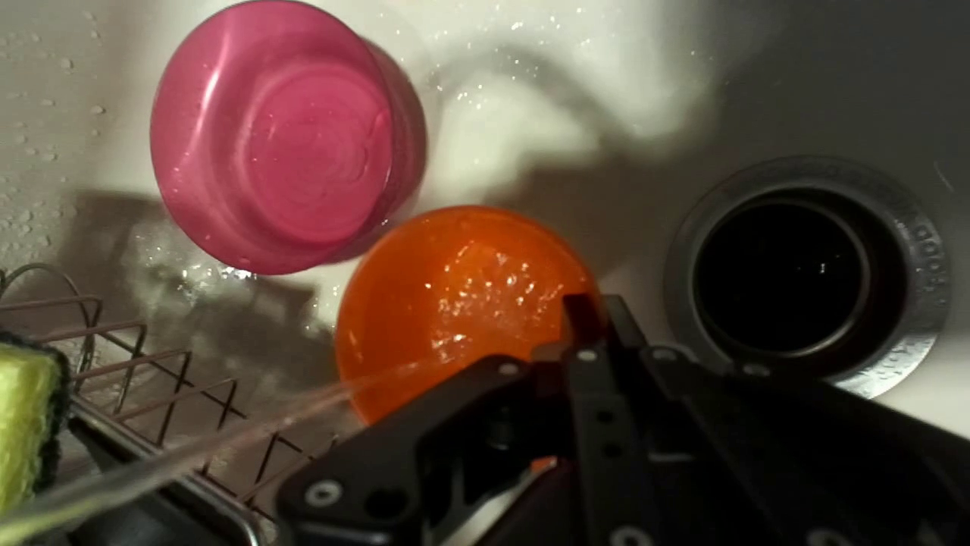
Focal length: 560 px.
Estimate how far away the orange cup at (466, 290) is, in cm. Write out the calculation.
Real size ≈ 8.3 cm
Opposite edges: (335, 343), (570, 249)
Size in pixels = √((570 − 335)² + (343 − 249)²) = 253 px
Depth = focal length × real size / size in pixels = 560 × 8.3 / 253 = 18.4 cm
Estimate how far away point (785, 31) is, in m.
0.240
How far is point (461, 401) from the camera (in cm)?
10.8
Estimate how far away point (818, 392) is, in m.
0.112
